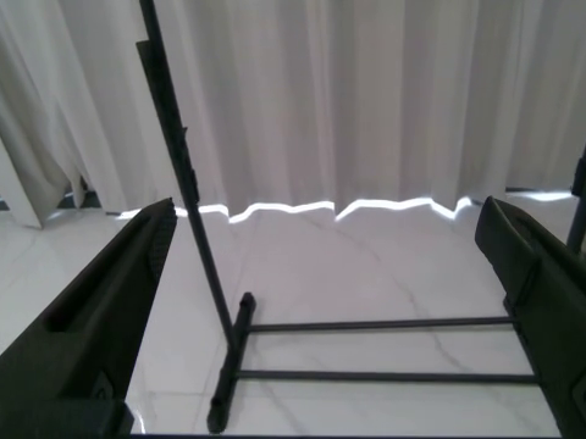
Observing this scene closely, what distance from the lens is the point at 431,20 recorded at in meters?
1.20

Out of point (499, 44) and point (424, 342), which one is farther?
point (499, 44)

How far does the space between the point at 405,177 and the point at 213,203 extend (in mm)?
764

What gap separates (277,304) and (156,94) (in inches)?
28.00

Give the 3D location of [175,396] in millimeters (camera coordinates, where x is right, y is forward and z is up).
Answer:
(-275, 924, -417)

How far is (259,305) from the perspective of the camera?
45.55 inches

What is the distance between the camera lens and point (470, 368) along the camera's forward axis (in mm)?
909

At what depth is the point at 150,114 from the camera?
4.721 ft

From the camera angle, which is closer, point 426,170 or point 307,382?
point 307,382

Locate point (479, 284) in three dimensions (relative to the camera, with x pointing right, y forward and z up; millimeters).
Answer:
(544, 1147, -191)

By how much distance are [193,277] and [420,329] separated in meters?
0.71

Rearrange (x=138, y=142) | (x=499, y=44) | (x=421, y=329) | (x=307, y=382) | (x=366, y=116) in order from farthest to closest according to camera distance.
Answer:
(x=138, y=142) > (x=366, y=116) > (x=499, y=44) > (x=421, y=329) > (x=307, y=382)

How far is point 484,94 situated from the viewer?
1266mm

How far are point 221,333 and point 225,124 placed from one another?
75.0 centimetres

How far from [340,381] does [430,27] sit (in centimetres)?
106.2

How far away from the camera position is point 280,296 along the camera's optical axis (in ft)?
3.87

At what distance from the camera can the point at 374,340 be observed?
1004mm

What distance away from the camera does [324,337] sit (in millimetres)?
1026

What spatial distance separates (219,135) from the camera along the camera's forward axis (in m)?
1.45

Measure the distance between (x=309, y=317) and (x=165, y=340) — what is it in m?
0.40

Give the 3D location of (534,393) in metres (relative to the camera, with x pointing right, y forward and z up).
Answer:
(0.520, 0.839, -0.375)

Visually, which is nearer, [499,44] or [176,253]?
[499,44]

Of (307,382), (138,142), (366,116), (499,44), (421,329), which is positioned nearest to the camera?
(307,382)
